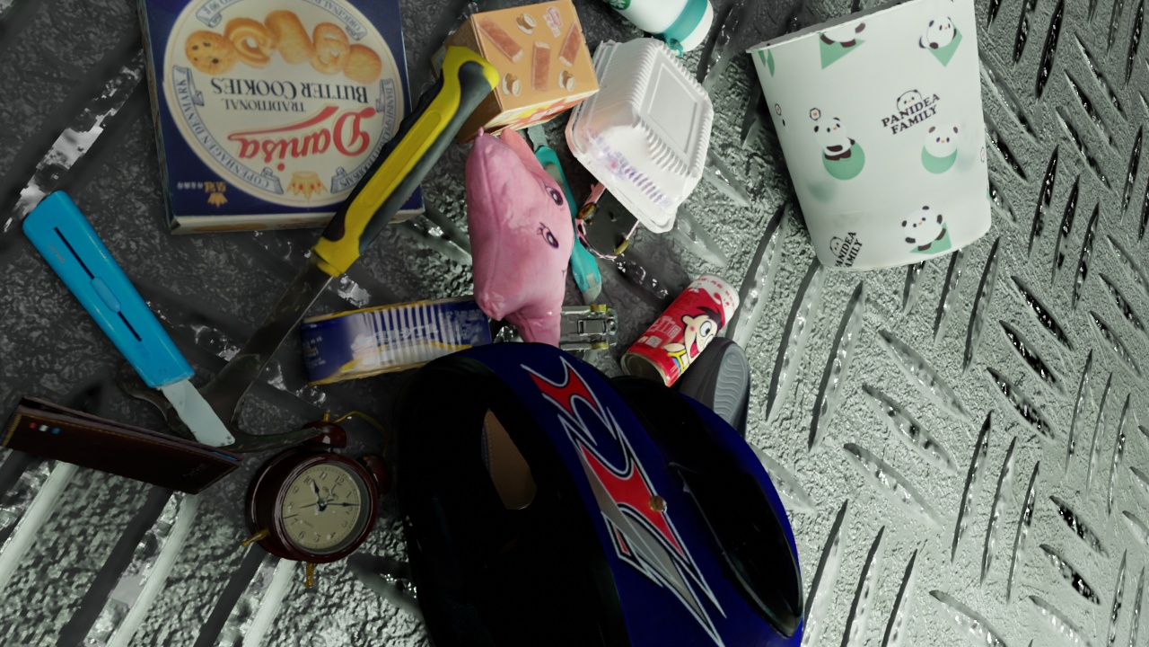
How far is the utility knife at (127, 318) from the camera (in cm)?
51.4
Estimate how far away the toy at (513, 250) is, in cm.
63.6
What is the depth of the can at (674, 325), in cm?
80.3
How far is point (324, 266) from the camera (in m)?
0.543
